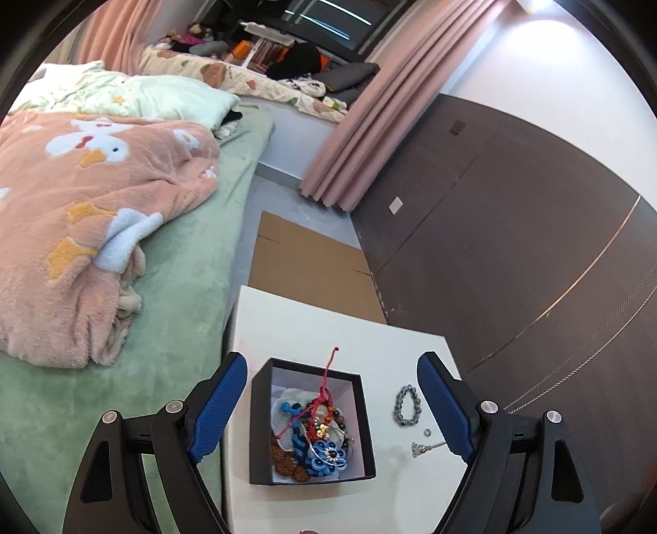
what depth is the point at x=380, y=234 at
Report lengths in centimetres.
147.1 cm
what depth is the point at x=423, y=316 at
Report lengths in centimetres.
102.9 cm
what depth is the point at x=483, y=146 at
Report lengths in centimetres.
90.0 cm
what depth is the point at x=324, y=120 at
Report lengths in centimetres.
137.6 cm
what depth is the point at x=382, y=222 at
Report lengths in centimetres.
149.1 cm
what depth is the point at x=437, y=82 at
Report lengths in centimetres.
108.5 cm
